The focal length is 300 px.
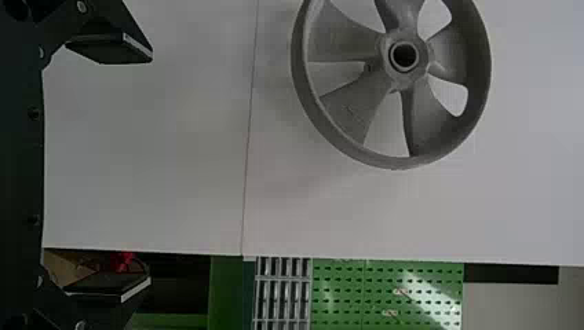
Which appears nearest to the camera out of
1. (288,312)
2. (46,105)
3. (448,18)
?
(46,105)

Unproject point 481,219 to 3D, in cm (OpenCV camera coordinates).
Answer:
(32.1, 8.8, 50.4)

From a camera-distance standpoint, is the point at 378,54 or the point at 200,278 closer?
the point at 378,54

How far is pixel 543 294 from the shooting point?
1.491m

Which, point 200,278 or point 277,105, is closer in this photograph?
point 277,105

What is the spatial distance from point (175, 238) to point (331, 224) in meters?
0.244

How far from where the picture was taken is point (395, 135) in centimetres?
49.1

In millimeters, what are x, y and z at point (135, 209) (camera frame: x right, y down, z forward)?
(-242, 64, 453)

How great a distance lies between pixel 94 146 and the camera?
1.476 feet

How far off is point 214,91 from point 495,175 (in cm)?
49.1

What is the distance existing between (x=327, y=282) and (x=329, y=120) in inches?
44.35

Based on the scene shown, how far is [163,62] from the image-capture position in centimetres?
46.3

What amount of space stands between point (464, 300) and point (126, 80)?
1671mm

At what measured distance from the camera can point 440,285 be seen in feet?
4.492

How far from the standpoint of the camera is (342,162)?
1.585ft

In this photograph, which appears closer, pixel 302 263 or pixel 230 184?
pixel 230 184

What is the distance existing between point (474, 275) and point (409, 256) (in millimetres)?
1240

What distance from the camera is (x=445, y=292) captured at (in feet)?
4.501

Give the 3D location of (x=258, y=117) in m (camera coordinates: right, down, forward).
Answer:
(-0.056, -0.080, 0.473)

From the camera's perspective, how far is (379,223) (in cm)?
48.7

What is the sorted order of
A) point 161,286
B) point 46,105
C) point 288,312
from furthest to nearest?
point 161,286 → point 288,312 → point 46,105

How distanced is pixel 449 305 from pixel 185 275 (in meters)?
1.217

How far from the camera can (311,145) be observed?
0.479 m
